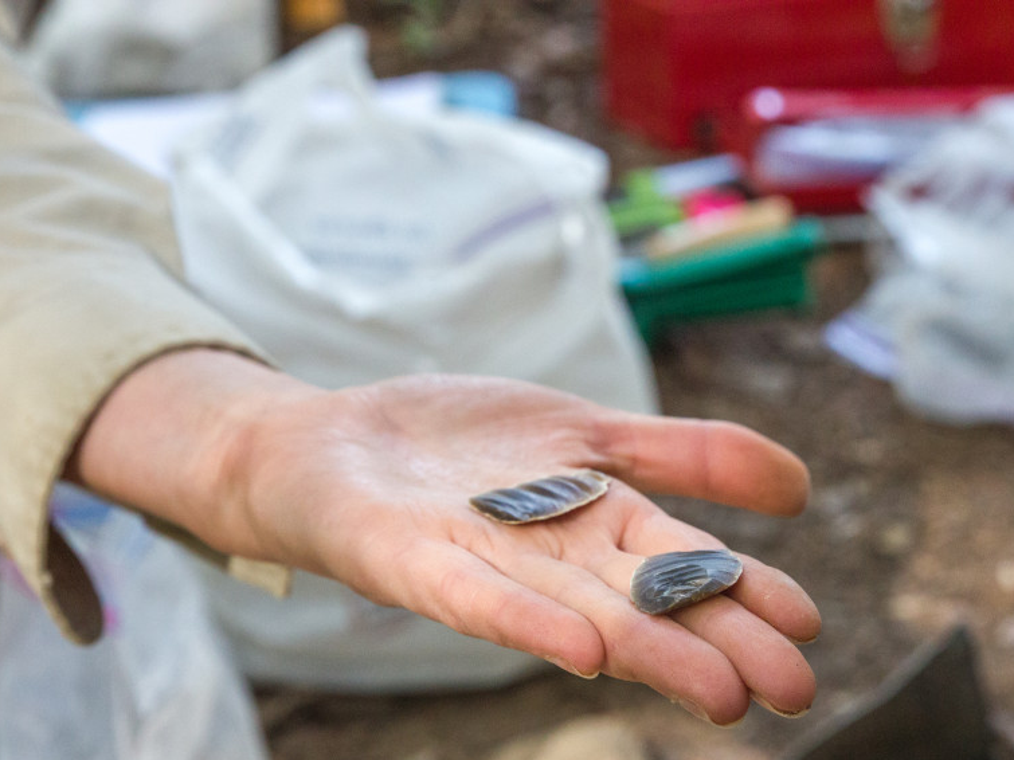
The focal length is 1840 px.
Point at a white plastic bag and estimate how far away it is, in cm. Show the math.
Location: (394, 302)
Edge pixels: (360, 34), (394, 688)
Size in the image = sqrt((394 - 360)**2 + (688 - 34)**2) = 655 px
Real size ~ 41.0 cm
Distance from the camera = focal length * real size / size in the image = 1840 * 41.0 / 655 = 115.2 cm
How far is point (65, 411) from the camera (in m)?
0.85
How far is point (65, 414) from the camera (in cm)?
85.1
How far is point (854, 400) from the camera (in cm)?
139.4
